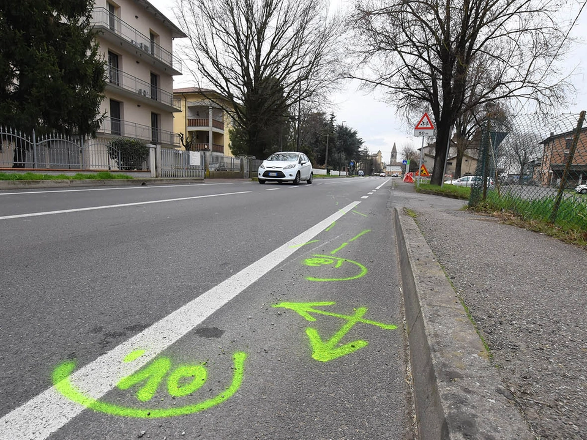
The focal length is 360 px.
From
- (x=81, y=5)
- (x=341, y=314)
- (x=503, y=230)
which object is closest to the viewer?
(x=341, y=314)

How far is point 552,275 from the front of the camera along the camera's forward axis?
3.08 meters

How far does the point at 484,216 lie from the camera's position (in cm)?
674

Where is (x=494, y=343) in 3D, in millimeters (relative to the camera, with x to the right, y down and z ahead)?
(978, 605, 1844)

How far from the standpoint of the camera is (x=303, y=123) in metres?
47.4

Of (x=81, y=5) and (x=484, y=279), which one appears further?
(x=81, y=5)

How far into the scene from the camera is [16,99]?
44.4ft

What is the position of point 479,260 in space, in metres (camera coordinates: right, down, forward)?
(1.70, 0.37, 3.44)

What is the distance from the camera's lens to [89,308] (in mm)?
2200

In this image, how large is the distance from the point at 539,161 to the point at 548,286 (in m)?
4.07

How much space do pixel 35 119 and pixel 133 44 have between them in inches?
548

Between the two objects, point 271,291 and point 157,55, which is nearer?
point 271,291

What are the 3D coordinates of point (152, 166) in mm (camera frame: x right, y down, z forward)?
(-6726, -2528, 16704)

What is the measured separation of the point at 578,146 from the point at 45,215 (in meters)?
7.49

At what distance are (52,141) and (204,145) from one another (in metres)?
32.7

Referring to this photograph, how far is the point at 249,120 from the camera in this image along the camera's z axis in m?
26.9

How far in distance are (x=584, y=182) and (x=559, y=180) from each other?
0.38m

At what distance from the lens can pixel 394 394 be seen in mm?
1650

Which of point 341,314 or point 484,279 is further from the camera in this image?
point 484,279

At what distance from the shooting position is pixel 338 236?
500 centimetres

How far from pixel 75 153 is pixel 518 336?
15.5 m

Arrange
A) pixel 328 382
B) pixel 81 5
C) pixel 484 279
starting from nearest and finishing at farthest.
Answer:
1. pixel 328 382
2. pixel 484 279
3. pixel 81 5

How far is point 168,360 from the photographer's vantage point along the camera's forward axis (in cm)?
170
